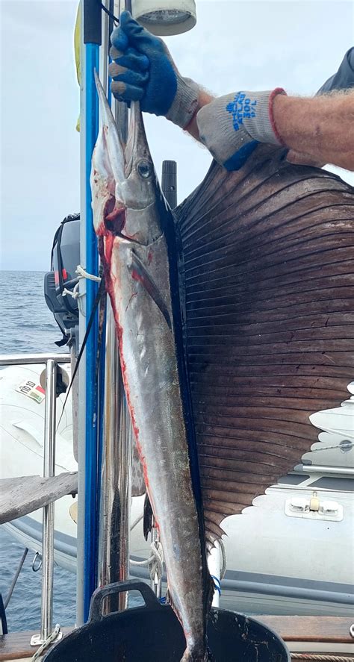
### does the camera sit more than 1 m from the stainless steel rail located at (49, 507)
Yes

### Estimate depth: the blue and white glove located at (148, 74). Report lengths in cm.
151.7 cm

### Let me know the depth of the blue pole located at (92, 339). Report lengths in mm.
1755 mm

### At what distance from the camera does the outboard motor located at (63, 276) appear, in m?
2.419 m

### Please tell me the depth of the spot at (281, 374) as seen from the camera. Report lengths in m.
1.547 m

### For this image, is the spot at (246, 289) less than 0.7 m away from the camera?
No

